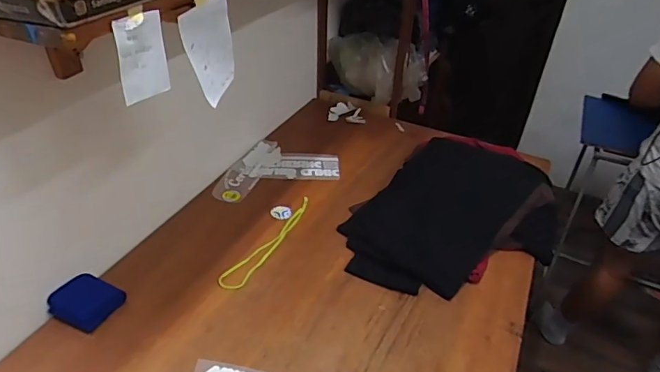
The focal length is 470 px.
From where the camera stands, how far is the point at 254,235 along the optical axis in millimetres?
1231

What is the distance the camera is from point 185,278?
1.079 metres

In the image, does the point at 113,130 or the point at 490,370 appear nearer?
the point at 490,370

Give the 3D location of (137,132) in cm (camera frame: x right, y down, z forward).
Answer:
(-43.8, -12.1, 106.9)

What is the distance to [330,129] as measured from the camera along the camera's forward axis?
5.616 ft

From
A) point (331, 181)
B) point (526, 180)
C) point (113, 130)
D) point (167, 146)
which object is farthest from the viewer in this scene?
point (331, 181)

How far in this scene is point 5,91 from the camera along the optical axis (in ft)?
2.744

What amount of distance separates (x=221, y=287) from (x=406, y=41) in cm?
106.9

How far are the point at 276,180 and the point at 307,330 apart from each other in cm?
55.6

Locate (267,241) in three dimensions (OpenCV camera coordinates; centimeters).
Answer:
(-16.0, 14.2, 121.2)

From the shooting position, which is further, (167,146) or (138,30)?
(167,146)

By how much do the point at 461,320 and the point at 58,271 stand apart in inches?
34.63

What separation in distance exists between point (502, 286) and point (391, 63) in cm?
89.7

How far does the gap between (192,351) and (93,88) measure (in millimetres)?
569

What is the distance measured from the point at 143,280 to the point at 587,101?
192.2 centimetres

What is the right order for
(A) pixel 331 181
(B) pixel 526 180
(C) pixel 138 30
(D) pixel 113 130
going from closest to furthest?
(C) pixel 138 30, (D) pixel 113 130, (B) pixel 526 180, (A) pixel 331 181

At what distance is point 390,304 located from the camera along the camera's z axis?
1061 mm

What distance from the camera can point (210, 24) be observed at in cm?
71.1

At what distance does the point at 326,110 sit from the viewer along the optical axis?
5.914ft

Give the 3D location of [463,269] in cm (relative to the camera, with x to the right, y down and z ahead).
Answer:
(32.9, 20.5, 116.2)

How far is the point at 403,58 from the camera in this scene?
5.493 feet

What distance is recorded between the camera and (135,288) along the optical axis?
1062 mm

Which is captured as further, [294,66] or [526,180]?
[294,66]
